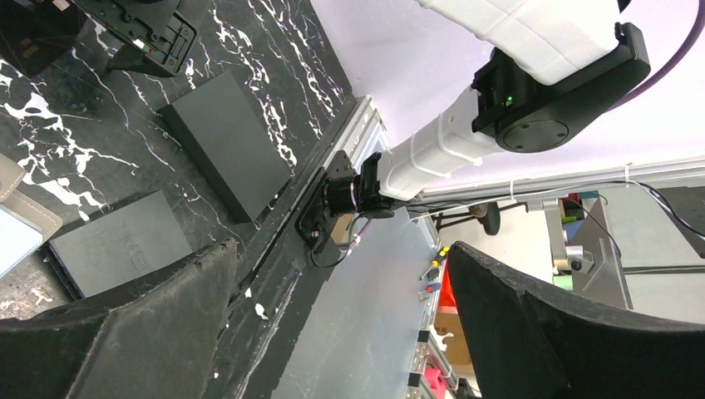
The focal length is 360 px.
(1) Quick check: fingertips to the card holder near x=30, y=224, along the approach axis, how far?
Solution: 6.5 centimeters
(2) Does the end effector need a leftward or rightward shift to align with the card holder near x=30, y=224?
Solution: Left
